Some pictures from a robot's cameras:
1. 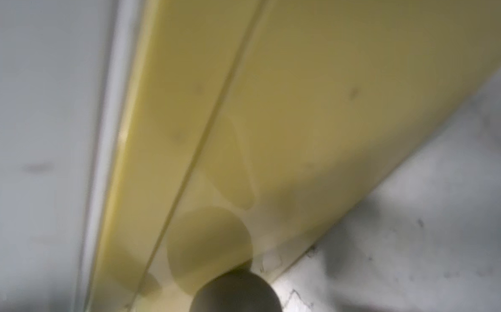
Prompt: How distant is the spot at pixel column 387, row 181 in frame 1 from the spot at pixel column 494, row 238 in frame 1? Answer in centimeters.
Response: 2.5cm

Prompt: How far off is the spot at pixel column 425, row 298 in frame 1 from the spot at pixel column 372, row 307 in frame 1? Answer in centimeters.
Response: 1.6cm

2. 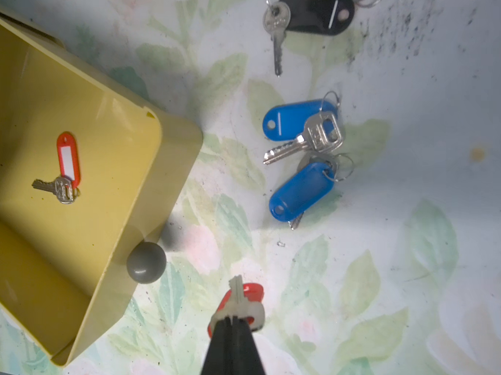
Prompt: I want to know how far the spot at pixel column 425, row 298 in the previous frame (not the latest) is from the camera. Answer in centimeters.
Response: 7.3cm

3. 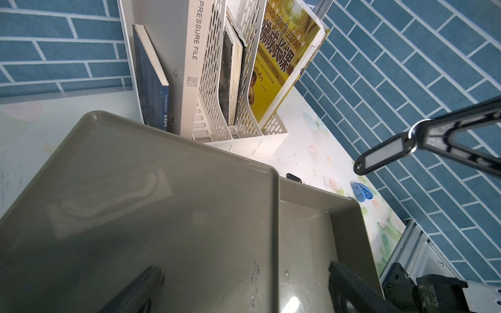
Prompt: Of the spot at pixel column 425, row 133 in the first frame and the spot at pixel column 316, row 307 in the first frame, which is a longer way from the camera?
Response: The spot at pixel column 316, row 307 in the first frame

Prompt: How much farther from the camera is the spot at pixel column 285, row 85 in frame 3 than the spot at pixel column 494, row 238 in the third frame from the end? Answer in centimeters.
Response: 33.6cm

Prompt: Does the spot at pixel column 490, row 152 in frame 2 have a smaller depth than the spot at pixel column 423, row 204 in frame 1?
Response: No

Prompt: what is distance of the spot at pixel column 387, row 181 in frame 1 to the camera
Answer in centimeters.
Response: 8.1cm

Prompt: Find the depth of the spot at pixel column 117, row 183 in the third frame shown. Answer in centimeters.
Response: 14.6cm

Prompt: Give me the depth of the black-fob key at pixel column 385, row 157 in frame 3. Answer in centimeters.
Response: 13.3cm

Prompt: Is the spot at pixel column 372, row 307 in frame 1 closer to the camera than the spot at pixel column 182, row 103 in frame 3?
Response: Yes

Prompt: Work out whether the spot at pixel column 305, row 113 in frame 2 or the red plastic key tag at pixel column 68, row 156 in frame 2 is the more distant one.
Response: The red plastic key tag at pixel column 68, row 156 in frame 2

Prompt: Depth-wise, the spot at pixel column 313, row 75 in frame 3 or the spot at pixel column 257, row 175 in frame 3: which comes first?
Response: The spot at pixel column 257, row 175 in frame 3

